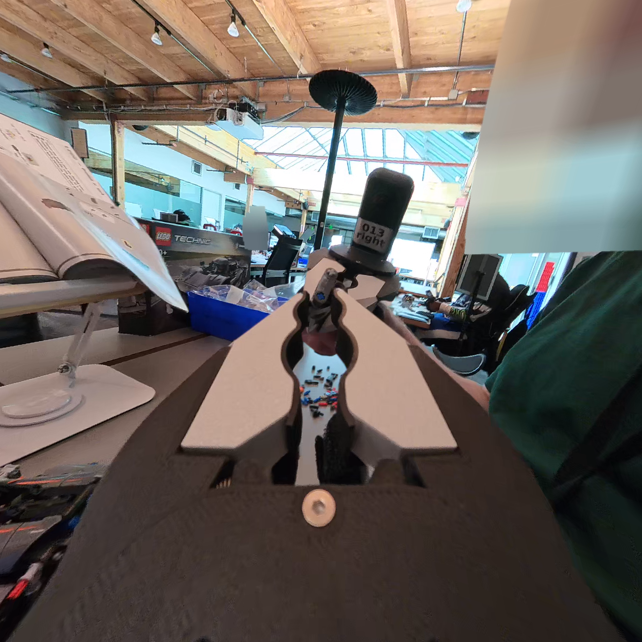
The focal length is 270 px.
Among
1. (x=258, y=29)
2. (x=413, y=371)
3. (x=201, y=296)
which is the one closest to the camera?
(x=413, y=371)

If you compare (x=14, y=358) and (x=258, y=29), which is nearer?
(x=14, y=358)

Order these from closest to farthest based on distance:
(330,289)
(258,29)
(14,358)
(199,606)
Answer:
(199,606) < (330,289) < (14,358) < (258,29)

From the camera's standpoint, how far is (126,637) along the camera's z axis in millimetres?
36

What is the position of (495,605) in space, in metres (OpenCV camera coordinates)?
(0.025, 0.041, 0.039)

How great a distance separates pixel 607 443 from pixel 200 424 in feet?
0.967

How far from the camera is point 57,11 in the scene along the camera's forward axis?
3.644 m

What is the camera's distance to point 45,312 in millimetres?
2502

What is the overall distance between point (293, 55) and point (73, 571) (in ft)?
15.022

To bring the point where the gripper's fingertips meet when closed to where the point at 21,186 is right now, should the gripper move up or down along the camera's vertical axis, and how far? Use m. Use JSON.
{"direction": "up", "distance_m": 0.137}

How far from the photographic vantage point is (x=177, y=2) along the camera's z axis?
305.2 cm

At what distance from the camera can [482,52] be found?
121.57 inches

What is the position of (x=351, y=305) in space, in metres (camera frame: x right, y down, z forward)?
(0.013, -0.007, 0.118)

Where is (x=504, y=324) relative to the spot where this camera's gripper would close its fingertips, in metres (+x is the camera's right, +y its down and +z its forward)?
(1.359, 0.041, 1.840)

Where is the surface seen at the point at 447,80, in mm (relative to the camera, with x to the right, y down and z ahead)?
(1649, -3134, 3509)

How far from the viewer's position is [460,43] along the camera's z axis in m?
3.008

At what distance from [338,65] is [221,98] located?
7.370 ft

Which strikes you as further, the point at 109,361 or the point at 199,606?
the point at 109,361

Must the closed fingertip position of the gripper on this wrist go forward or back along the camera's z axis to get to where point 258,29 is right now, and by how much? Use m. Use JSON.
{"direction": "forward", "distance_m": 3.164}

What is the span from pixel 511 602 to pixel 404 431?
0.031 metres

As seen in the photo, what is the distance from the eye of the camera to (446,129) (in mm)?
3717

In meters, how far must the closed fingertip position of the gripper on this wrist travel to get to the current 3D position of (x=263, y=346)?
0.066

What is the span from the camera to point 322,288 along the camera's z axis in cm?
14.7

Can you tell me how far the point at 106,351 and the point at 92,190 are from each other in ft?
0.967

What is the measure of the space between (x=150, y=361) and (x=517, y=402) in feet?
1.954

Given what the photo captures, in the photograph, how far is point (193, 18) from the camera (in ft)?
10.657
